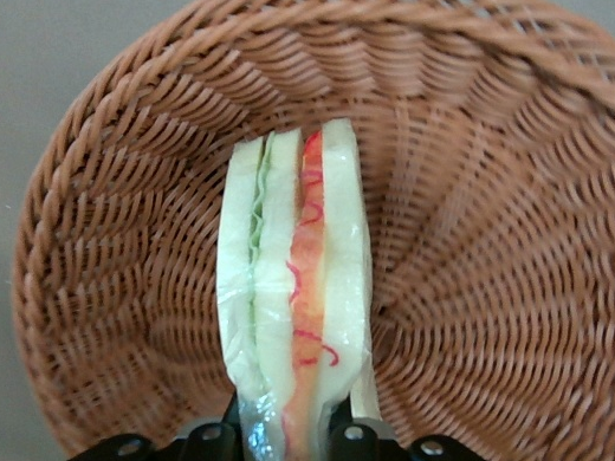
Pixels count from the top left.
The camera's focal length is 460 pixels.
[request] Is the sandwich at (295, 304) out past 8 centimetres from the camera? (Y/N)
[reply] Y
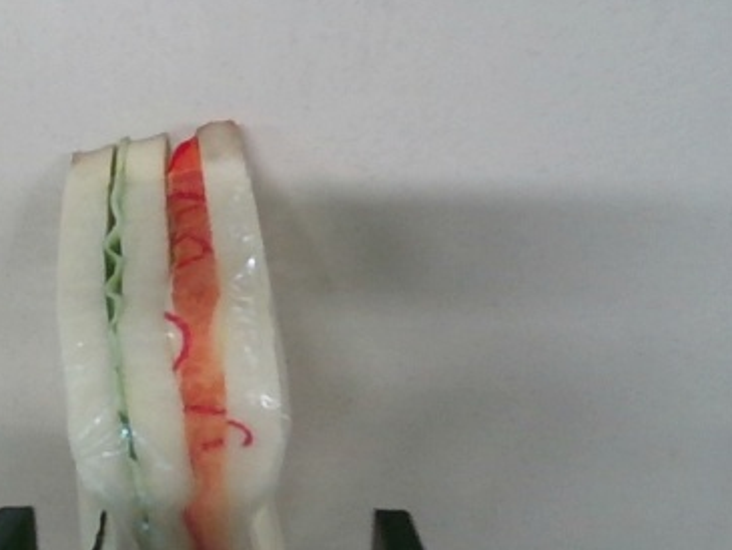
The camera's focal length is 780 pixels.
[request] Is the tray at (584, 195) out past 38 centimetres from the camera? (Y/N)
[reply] N
